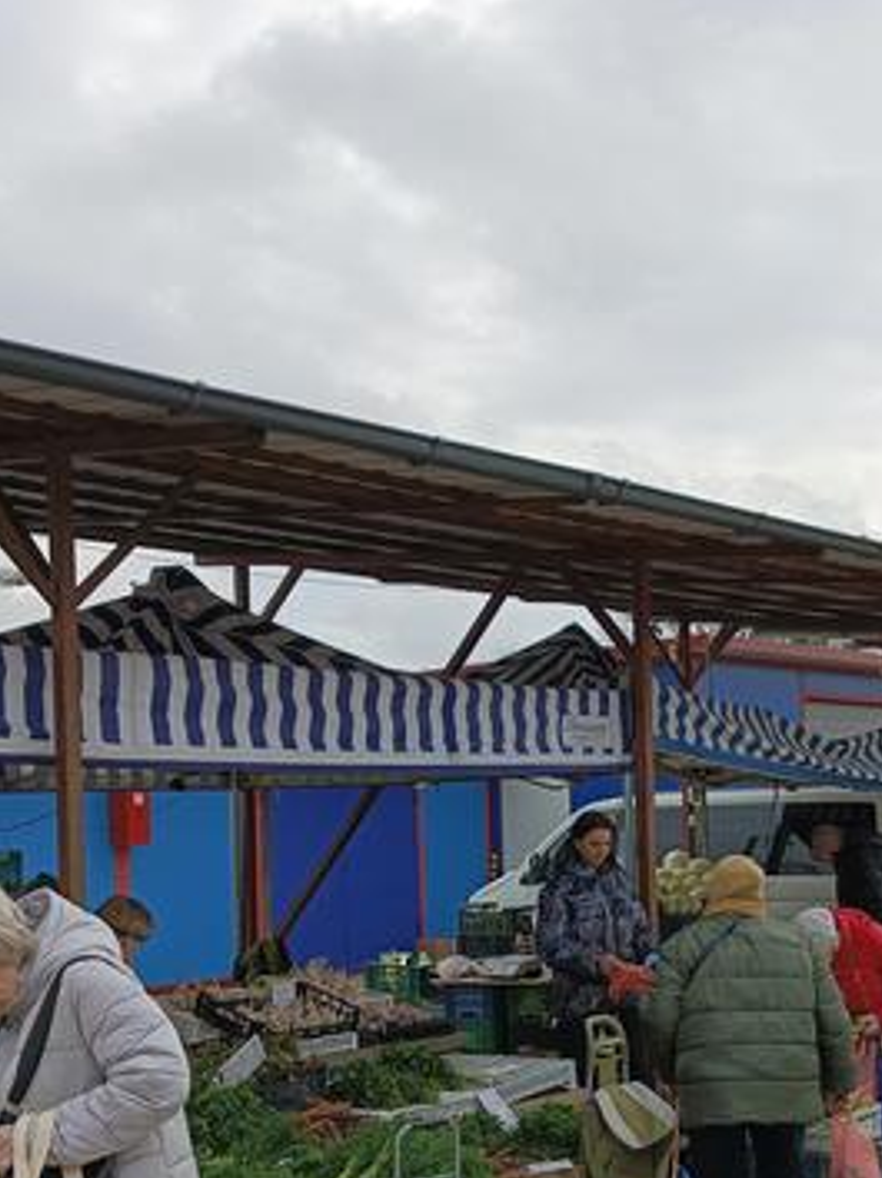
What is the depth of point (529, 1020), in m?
9.930
